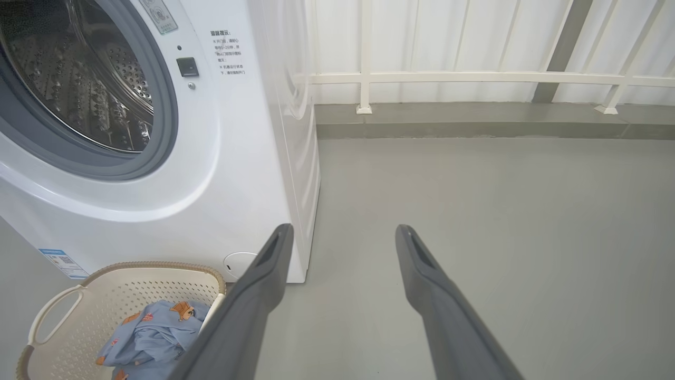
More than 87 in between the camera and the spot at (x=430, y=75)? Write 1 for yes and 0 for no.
0
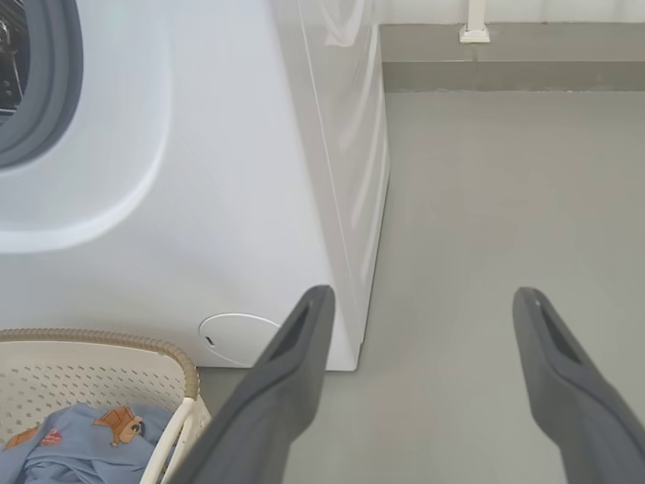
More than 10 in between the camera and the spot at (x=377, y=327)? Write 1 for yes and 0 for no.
1
